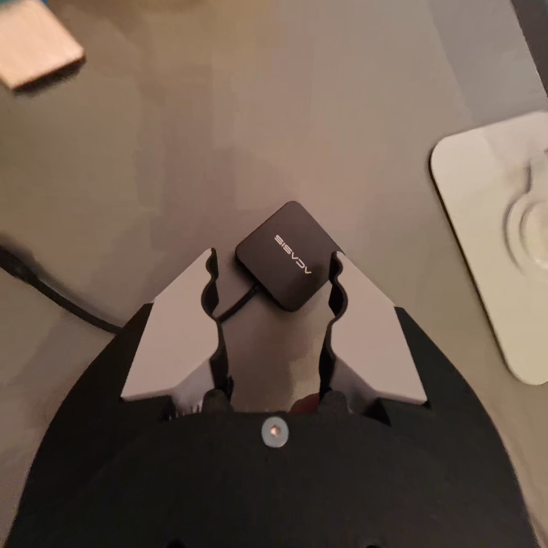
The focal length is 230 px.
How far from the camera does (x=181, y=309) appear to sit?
0.285 feet

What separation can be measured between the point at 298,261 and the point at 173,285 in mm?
85

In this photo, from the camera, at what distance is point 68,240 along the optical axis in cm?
14.7

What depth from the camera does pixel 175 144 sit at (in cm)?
16.6

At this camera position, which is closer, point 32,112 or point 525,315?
point 32,112

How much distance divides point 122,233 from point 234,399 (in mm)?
134

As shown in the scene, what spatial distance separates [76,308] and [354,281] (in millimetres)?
163

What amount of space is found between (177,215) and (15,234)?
0.315ft

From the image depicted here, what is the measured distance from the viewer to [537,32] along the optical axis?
0.798 feet

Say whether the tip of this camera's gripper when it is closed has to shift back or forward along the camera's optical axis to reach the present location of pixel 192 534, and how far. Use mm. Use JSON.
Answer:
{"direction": "back", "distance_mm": 115}

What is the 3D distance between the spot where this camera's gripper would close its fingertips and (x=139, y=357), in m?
0.101

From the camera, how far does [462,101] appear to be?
0.710ft

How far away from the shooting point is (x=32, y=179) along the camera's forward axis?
5.81 inches

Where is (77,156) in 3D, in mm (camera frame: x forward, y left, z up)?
(154, 131, 78)

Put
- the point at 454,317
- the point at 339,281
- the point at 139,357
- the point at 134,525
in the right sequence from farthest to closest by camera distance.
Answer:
the point at 454,317, the point at 339,281, the point at 139,357, the point at 134,525

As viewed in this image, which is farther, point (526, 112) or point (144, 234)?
point (526, 112)

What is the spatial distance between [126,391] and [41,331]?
5.08 inches

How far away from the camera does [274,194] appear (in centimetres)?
17.6

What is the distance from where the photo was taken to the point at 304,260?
15.9cm

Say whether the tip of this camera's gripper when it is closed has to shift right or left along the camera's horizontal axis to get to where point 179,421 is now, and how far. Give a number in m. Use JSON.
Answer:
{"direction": "left", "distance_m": 0.021}

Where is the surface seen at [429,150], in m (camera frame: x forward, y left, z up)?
(0.205, -0.139, 0.110)

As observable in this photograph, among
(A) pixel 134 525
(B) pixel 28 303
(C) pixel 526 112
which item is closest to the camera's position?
(A) pixel 134 525

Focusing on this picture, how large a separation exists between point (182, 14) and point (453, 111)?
0.806 feet

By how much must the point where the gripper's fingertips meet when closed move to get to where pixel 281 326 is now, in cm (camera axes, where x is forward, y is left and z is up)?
(1.4, -0.5, -5.3)

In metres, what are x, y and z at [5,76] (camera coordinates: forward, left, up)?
(0.147, 0.171, 0.126)

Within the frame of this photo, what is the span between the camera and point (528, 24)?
242 mm

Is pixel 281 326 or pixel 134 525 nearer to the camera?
pixel 134 525
